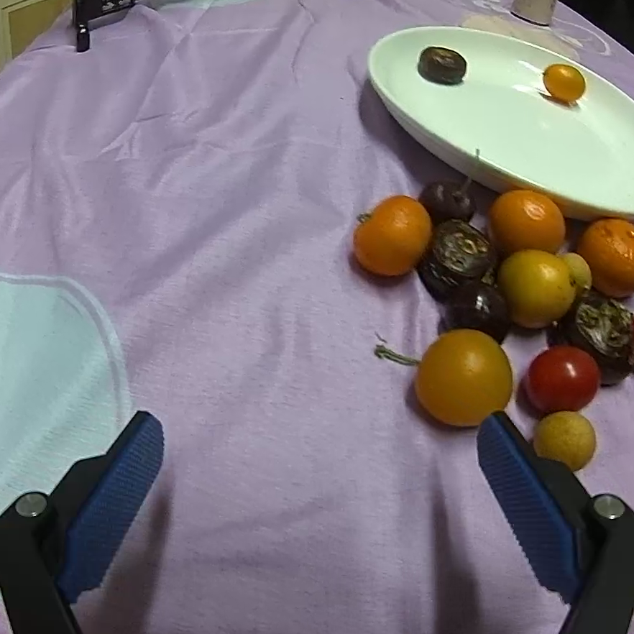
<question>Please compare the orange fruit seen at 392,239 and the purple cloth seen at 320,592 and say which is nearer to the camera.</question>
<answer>the purple cloth</answer>
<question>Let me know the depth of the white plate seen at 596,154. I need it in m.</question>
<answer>~0.277 metres</answer>
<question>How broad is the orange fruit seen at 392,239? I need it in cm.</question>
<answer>~3.8 centimetres</answer>
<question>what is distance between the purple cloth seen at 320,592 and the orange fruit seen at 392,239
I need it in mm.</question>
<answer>~139 millimetres</answer>
